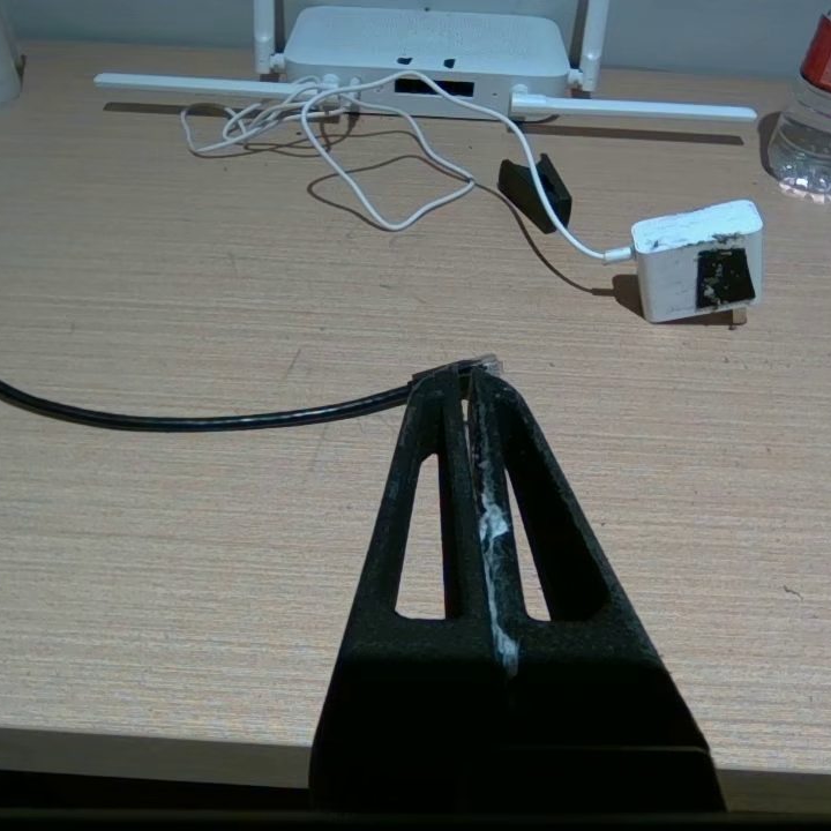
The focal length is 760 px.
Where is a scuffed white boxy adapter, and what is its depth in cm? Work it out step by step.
Pixel: (698, 249)
Endpoints: (692, 211), (709, 311)
Apparent size = sqrt((709 - 692)**2 + (311 - 211)**2) = 101 px
True size ~ 5.3 cm
Depth = focal length * true size / apparent size = 760 * 5.3 / 101 = 39.9 cm
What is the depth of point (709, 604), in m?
0.284
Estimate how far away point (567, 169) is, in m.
0.523
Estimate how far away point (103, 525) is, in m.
0.294
